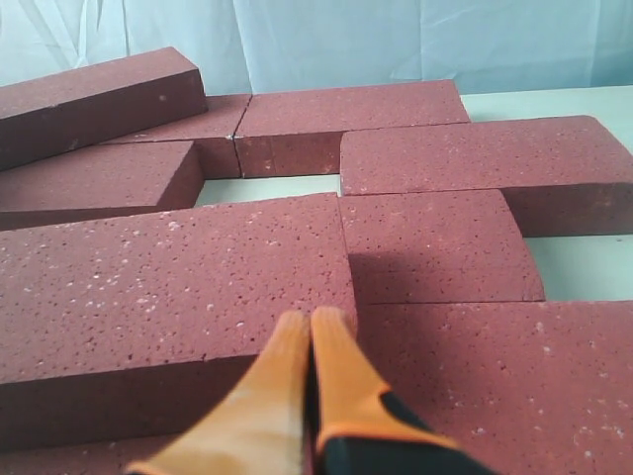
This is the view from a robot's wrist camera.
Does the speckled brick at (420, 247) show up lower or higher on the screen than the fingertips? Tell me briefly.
The speckled brick at (420, 247) is higher in the 2D image.
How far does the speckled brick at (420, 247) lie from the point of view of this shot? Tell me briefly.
Somewhere near 331 millimetres.
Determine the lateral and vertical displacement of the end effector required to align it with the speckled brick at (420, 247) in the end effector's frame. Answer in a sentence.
The gripper should go 75 millimetres right and 63 millimetres down.
